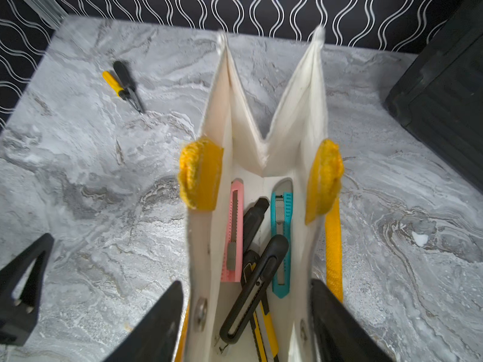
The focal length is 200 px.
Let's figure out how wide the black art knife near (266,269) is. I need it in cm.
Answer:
Roughly 3.0 cm
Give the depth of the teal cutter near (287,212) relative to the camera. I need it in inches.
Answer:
Roughly 12.1 in
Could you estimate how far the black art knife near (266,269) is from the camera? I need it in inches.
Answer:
Roughly 10.7 in
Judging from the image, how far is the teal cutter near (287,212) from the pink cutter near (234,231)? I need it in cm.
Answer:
Roughly 8.4 cm
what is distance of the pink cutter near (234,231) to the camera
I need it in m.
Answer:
Roughly 0.286 m
